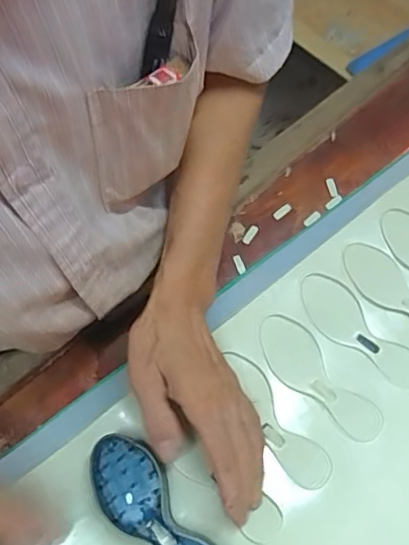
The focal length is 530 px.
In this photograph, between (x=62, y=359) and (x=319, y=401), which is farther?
(x=62, y=359)

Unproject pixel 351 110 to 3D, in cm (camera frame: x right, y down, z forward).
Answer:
(17.1, -18.7, 60.4)

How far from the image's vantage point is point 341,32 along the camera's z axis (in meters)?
0.979

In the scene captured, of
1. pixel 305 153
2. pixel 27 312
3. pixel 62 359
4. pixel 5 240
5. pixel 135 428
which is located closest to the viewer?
pixel 5 240

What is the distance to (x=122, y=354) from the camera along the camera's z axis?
1.665 ft

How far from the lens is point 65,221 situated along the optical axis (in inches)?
12.51

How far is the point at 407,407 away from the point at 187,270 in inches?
8.72

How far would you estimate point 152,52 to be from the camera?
323 mm

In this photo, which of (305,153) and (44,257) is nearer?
(44,257)

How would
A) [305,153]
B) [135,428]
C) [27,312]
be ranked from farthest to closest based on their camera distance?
[305,153] → [135,428] → [27,312]

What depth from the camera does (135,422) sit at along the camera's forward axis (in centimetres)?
41.6

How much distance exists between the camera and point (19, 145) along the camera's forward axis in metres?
0.264

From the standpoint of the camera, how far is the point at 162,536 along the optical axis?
380 mm

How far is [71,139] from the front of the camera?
300 mm

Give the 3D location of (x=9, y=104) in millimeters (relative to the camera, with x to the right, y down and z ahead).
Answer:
(-87, -75, 247)

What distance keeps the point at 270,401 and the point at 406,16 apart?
943 millimetres

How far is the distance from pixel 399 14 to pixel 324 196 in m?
0.685

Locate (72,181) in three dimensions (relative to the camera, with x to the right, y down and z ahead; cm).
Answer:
(-7.8, -5.4, 32.3)

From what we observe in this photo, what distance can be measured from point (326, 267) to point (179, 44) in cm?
24.6

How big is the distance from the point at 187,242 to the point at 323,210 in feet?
0.675

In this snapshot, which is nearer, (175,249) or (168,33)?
(168,33)

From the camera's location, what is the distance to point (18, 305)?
322 millimetres

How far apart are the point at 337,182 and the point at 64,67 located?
1.245ft
